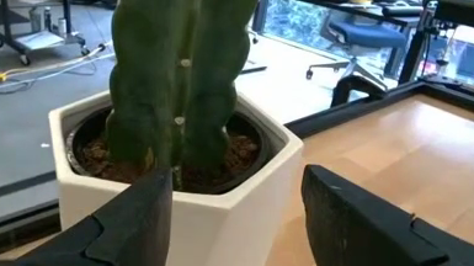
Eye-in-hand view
**Say how far the tool tip is from the white pot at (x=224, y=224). Use meters.**
0.066 m

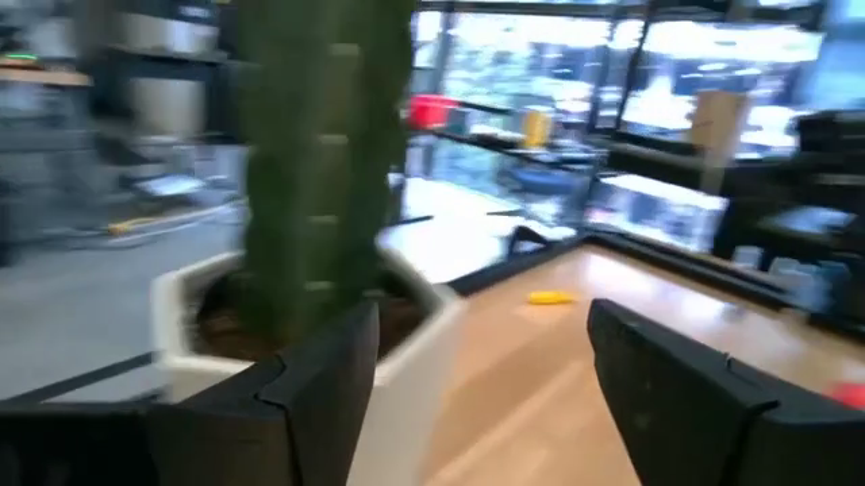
**Say how far the tool tip is from the white pot at (x=412, y=370). Use meters.**
0.086 m

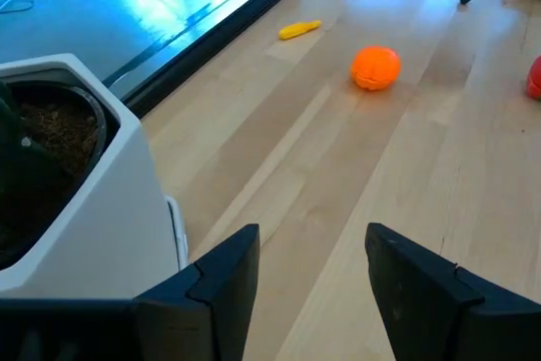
**Say how far the tool tip is from the white pot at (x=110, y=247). Use meters.**
0.092 m

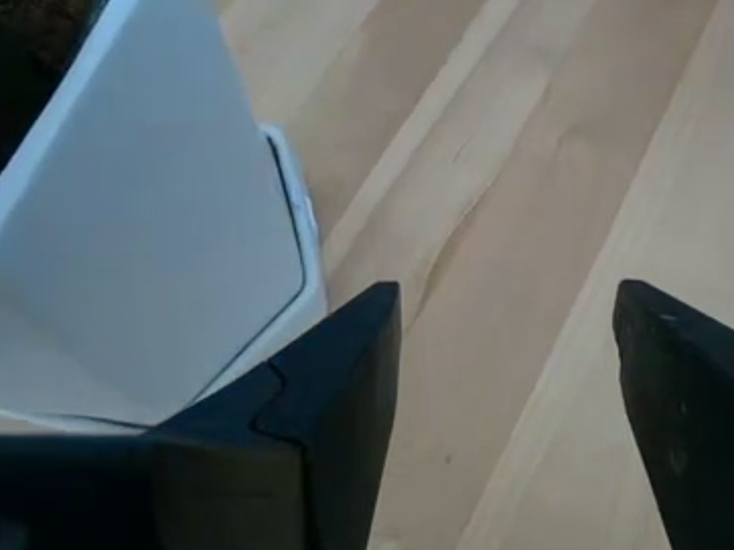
**Say how far the tool tip is from the white pot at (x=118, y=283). Use meters.**
0.084 m

